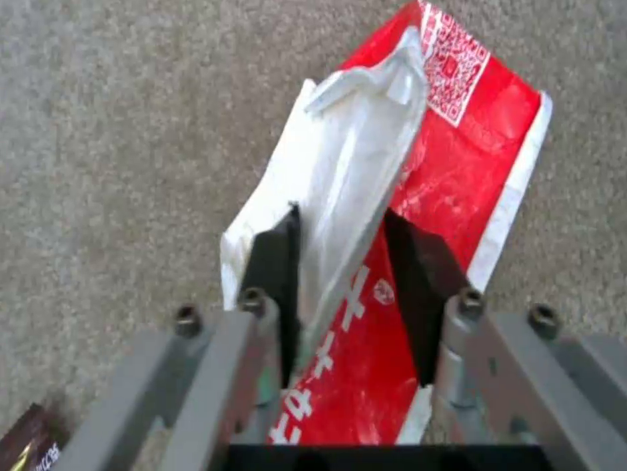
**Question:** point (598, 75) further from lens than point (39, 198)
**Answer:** No

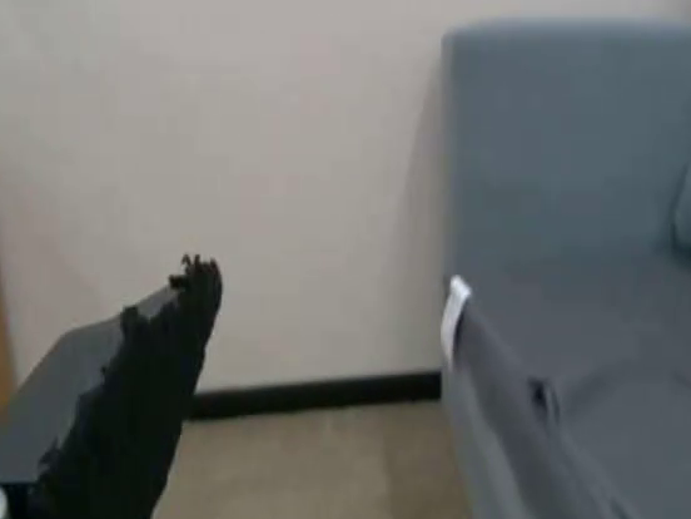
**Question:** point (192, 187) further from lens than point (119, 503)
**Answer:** Yes

